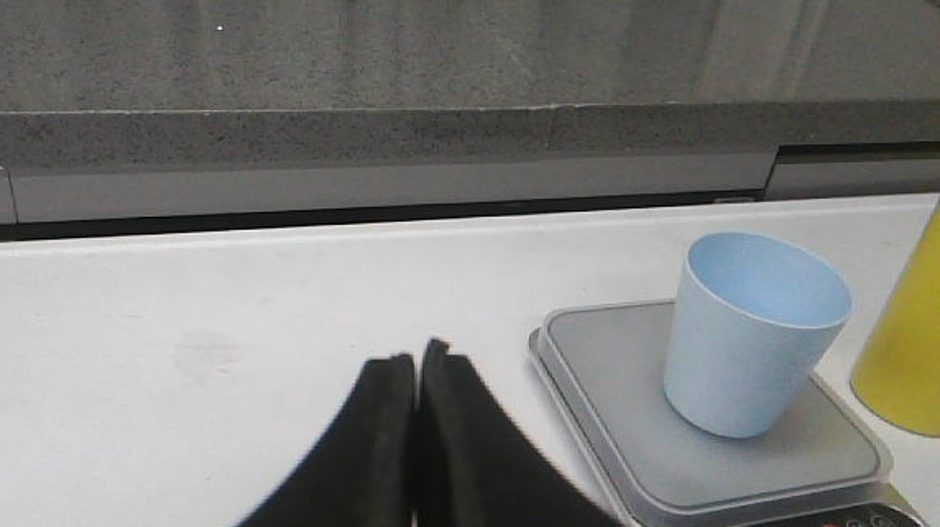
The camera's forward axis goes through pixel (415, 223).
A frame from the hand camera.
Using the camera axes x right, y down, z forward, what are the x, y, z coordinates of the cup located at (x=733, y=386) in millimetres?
150, 77, 382

